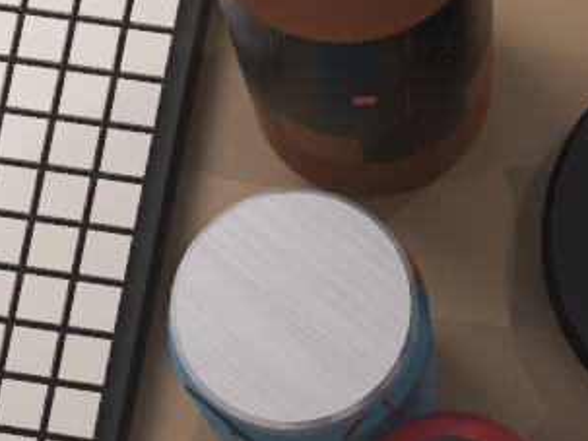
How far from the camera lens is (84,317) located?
749mm

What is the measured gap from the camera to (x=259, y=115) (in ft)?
2.464

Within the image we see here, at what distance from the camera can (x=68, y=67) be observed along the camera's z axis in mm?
779

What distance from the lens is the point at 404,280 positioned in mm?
632

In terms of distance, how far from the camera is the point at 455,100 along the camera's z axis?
2.317 feet
